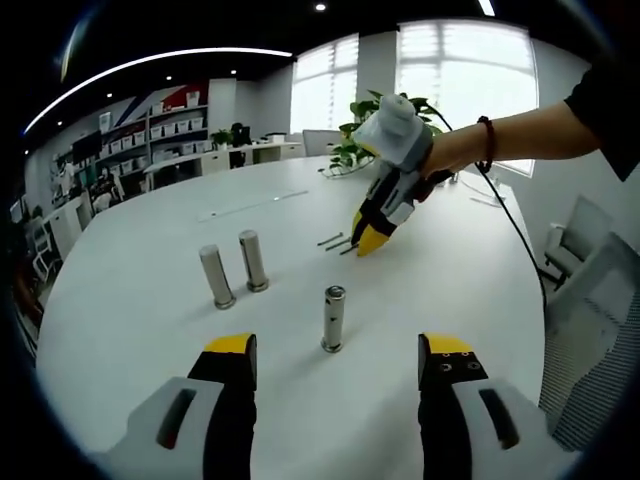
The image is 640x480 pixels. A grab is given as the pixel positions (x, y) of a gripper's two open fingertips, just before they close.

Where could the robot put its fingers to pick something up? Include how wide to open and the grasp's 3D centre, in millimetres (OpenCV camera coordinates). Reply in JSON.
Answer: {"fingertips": [[238, 273], [264, 248]], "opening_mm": 49, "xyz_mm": [-84, 17, 209]}

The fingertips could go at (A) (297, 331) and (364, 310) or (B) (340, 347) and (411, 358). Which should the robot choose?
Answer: A

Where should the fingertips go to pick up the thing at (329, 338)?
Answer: [[309, 319], [357, 322]]

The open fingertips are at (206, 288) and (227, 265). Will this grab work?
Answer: Yes

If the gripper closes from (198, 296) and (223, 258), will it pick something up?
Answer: Yes

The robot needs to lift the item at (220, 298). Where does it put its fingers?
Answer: [[197, 282], [235, 270]]

